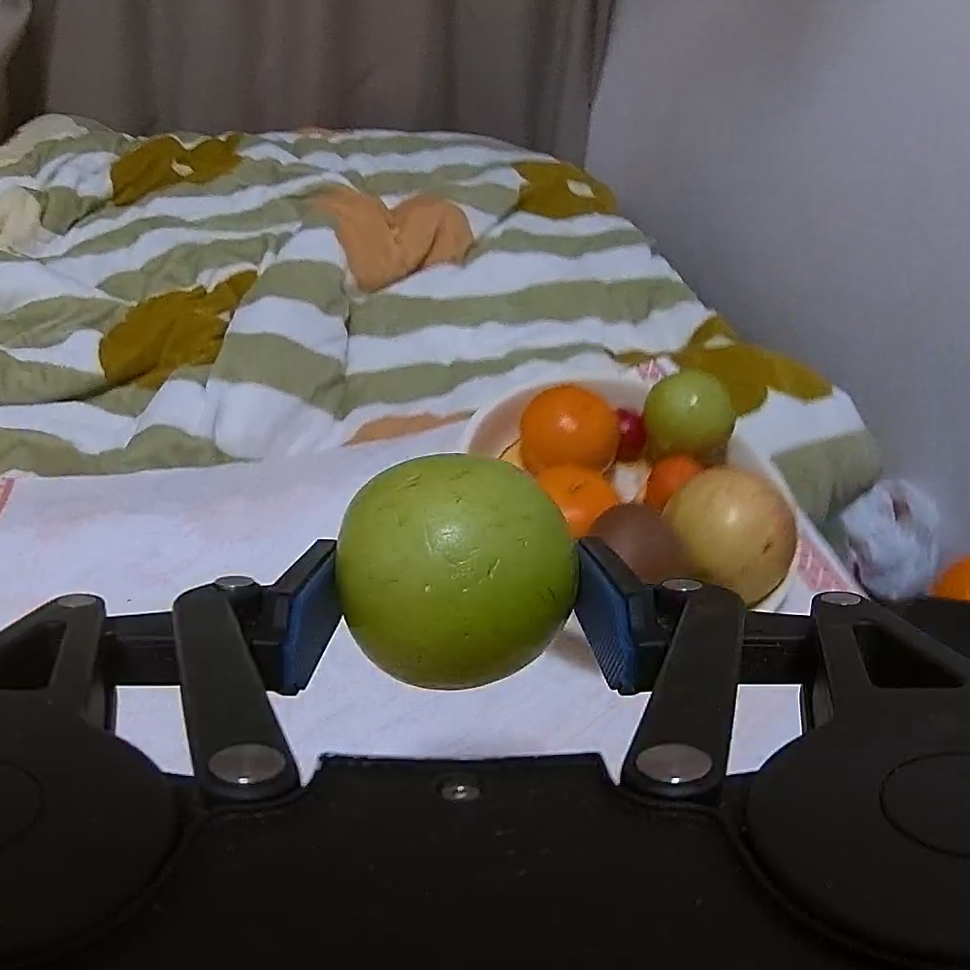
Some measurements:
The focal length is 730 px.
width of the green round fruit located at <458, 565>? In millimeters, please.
The physical width of the green round fruit located at <458, 565> comes out to 47 millimeters.
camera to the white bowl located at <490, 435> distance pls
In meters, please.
Looking through the camera, the white bowl located at <490, 435> is about 0.42 meters away.
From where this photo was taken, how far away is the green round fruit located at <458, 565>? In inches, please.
In camera coordinates, the green round fruit located at <458, 565> has a depth of 5 inches.
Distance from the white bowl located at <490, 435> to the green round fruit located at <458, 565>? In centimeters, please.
The Euclidean distance from the green round fruit located at <458, 565> to the white bowl located at <490, 435> measures 29 centimeters.
